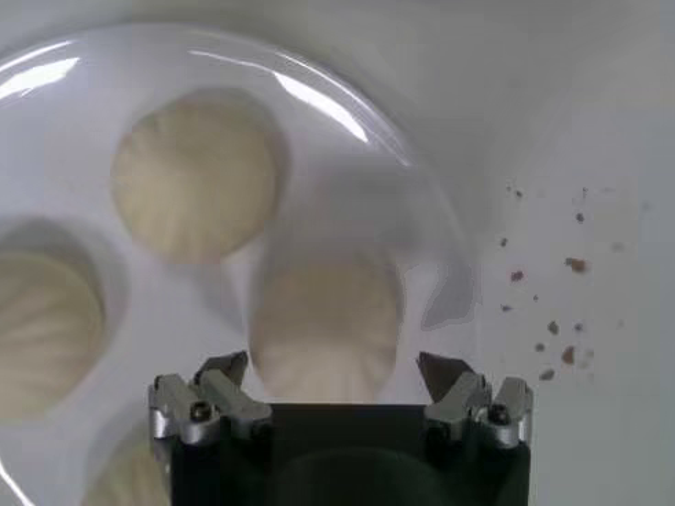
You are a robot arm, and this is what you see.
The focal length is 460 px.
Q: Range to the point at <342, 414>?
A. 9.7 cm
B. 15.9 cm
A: B
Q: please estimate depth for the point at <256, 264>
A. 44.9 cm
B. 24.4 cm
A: B
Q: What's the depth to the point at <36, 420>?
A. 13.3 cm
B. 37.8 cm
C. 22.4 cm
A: C
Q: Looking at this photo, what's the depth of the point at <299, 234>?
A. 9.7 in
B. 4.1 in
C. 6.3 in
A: A
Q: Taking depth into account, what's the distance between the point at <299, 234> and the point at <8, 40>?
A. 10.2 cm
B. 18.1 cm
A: B
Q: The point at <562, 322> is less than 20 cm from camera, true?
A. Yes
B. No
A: B
